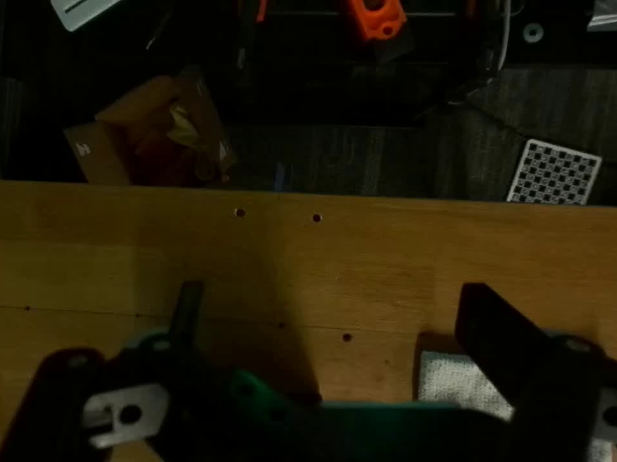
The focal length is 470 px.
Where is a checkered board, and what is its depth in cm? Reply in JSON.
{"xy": [554, 174], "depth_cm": 130.9}
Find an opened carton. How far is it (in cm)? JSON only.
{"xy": [104, 154], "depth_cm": 118.8}
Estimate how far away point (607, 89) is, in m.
1.282
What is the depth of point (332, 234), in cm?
49.4
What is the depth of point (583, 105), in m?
1.291
